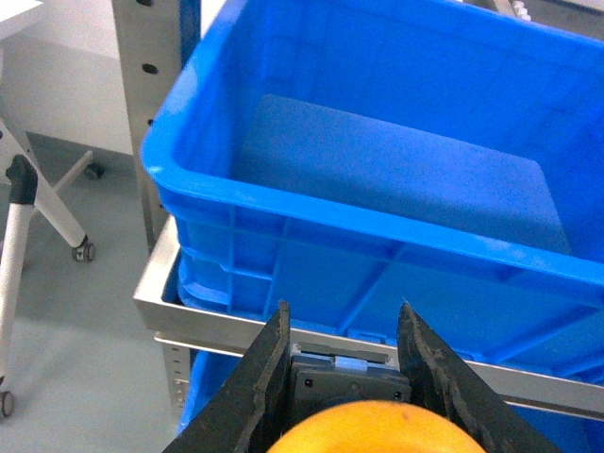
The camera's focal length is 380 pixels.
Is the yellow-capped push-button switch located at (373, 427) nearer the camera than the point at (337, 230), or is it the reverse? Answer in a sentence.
The nearer one is the yellow-capped push-button switch located at (373, 427).
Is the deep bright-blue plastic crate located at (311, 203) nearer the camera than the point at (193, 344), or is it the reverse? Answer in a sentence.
The nearer one is the deep bright-blue plastic crate located at (311, 203).
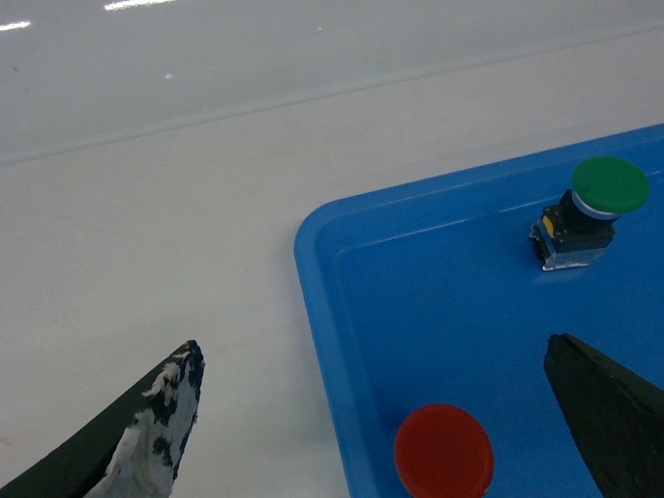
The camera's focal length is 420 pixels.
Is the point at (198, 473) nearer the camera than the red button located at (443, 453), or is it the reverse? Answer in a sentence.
The nearer one is the red button located at (443, 453).
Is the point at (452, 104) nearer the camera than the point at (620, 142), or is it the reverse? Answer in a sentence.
The nearer one is the point at (620, 142).
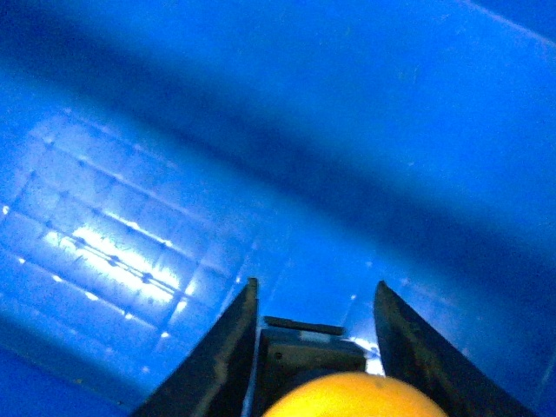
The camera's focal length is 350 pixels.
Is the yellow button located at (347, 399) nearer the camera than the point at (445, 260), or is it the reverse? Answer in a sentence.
The nearer one is the yellow button located at (347, 399).
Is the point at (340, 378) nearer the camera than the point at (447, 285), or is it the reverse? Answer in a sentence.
The nearer one is the point at (340, 378).
